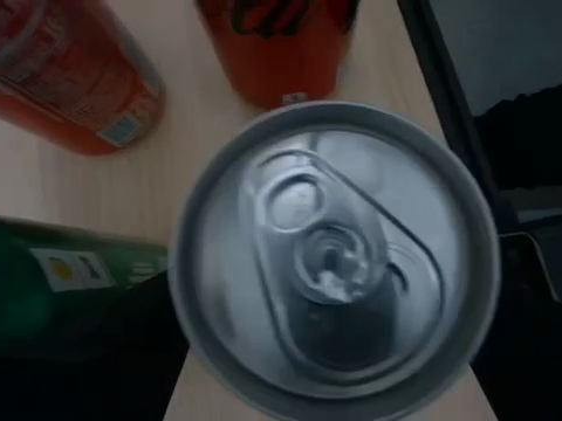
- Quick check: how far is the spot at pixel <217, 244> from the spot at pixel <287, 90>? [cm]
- Around 10.5 centimetres.
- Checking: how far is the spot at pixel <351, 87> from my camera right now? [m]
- Around 0.198 metres.
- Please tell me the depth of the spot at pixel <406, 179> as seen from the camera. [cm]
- Around 8.0 centimetres.
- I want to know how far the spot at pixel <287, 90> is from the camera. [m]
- Around 0.166 metres.
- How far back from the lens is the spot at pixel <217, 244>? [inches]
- Around 3.2 inches.
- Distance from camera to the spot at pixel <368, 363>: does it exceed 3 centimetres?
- Yep.
